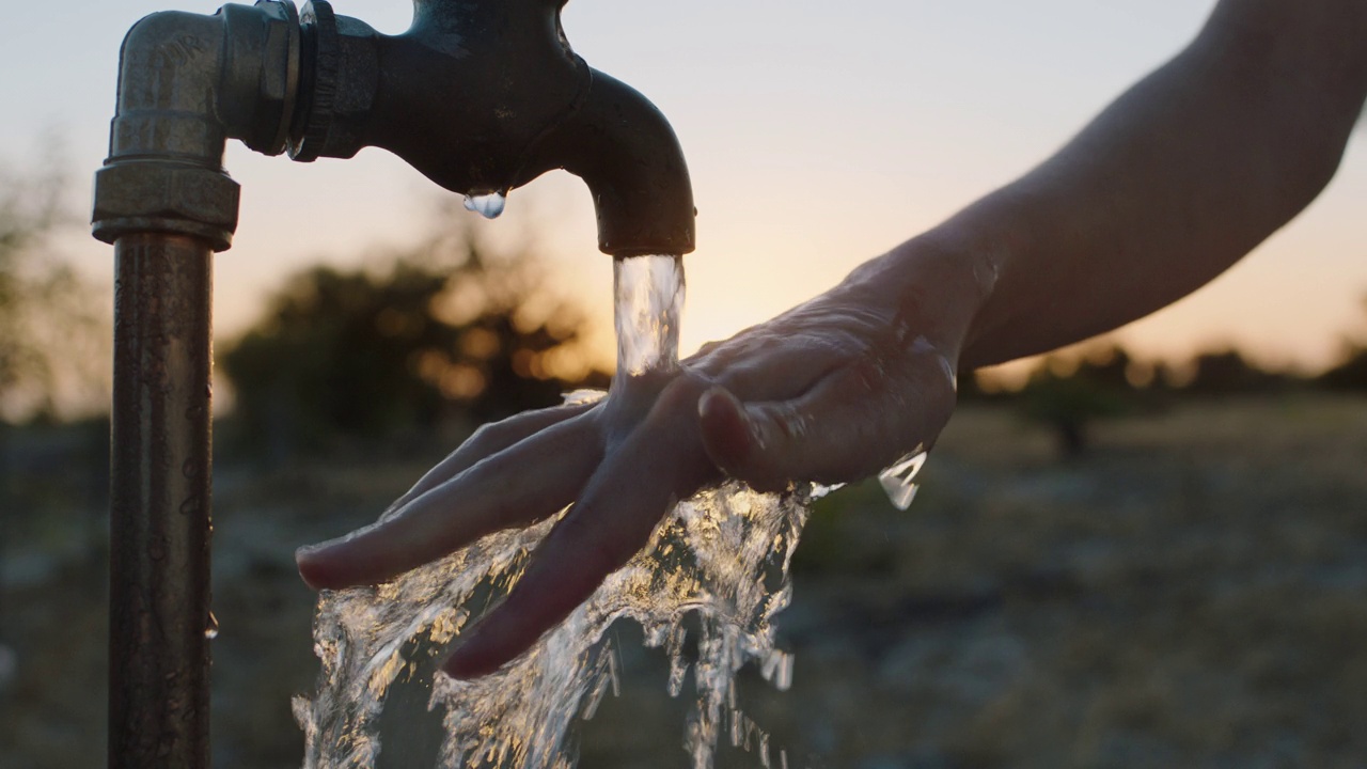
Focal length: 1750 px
The actual distance between the pipe coupling at <165, 201> and the spot at <398, 64> is close to 0.075 m.
Comparing the pipe coupling at <165, 201> with the spot at <658, 346>, the object at greater depth is the spot at <658, 346>.
The photo places the spot at <398, 64> at a depth of 0.489 m.
The z-distance from the camera to the spot at <465, 151> is 0.499 m.
The distance separating the spot at <135, 83> and the spot at <465, 151> is roughly 0.091 m.
The spot at <135, 83> sits 0.473 m from the camera.
